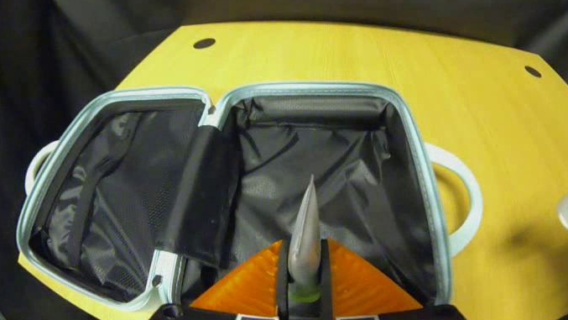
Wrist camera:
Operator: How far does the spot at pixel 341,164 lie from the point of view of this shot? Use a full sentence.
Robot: The spot at pixel 341,164 appears at a camera distance of 32.0 centimetres.
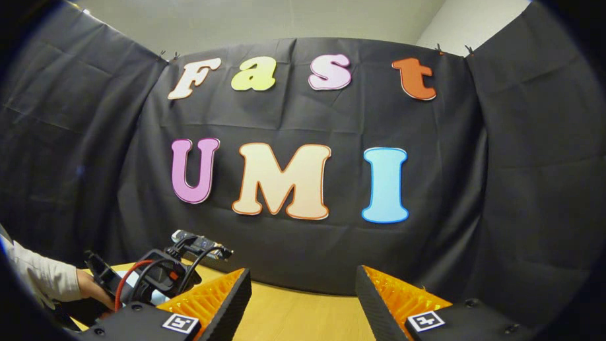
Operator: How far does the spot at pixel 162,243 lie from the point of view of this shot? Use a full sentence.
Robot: The spot at pixel 162,243 appears at a camera distance of 80.3 centimetres.
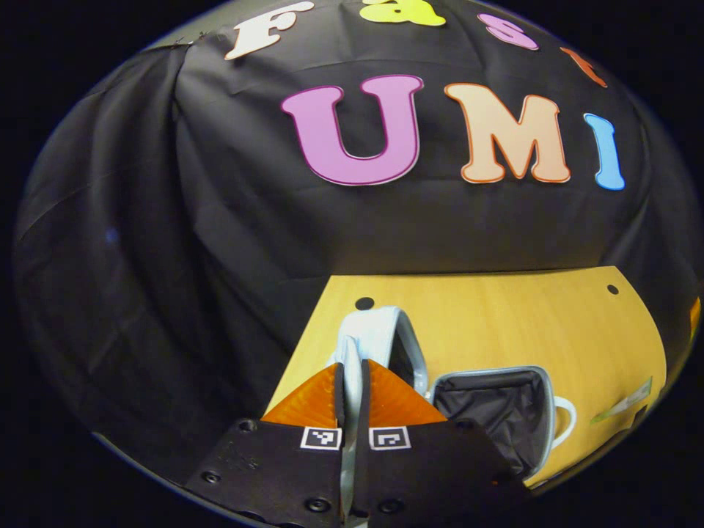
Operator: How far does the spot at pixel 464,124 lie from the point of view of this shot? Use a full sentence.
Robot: The spot at pixel 464,124 appears at a camera distance of 32.1 centimetres.
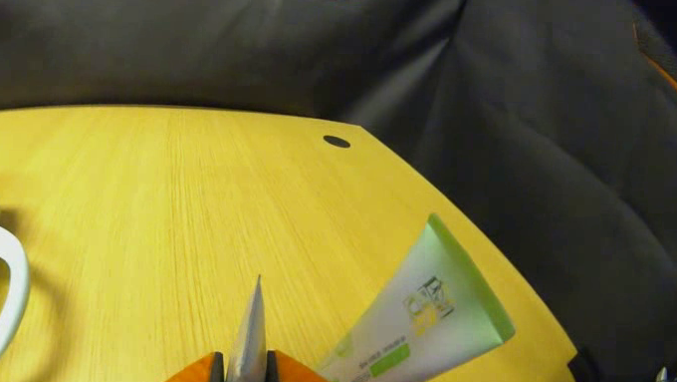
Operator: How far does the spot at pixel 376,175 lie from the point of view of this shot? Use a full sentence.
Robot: The spot at pixel 376,175 appears at a camera distance of 52.2 centimetres.
